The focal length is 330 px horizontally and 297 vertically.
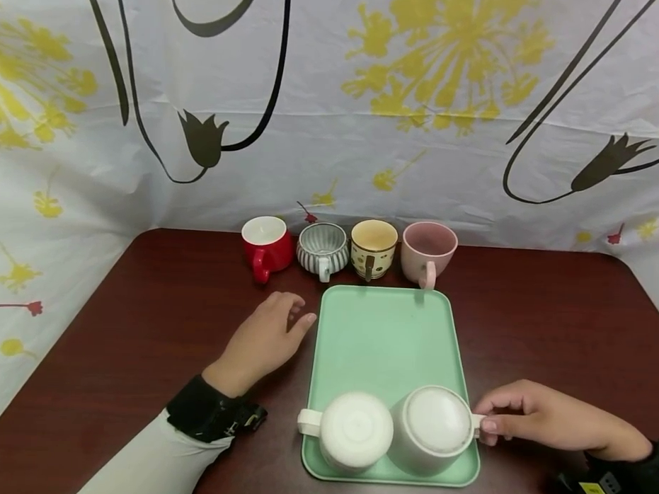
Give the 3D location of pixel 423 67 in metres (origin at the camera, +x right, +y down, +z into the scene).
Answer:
(0.117, -0.247, 0.406)

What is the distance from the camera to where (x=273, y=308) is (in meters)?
0.442

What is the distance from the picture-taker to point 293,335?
0.441 m

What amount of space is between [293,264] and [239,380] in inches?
12.03

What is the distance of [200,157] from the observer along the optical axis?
1.772 feet

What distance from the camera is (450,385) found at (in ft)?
1.500

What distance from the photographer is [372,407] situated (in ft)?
1.163

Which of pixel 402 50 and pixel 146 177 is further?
pixel 146 177

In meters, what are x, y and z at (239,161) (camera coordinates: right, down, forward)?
(-0.143, -0.153, 0.544)

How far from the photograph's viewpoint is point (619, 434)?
0.312 metres

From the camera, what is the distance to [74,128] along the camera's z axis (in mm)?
494

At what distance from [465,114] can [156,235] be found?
0.634 m

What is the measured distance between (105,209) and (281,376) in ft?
1.438

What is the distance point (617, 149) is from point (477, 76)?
23.2cm

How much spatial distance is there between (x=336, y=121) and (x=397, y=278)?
33.7 cm

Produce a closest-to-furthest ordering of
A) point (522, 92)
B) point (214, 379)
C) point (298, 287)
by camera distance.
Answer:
point (214, 379), point (522, 92), point (298, 287)

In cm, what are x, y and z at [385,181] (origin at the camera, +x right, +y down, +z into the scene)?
(9.6, -12.5, 56.4)

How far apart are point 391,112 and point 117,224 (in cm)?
53.2

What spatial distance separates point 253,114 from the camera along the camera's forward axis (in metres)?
0.468

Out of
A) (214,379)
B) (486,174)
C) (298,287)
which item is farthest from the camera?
(298,287)

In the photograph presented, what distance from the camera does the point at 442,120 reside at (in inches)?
18.48

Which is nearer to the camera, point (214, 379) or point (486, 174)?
point (214, 379)

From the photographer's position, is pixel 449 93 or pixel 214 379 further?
pixel 449 93
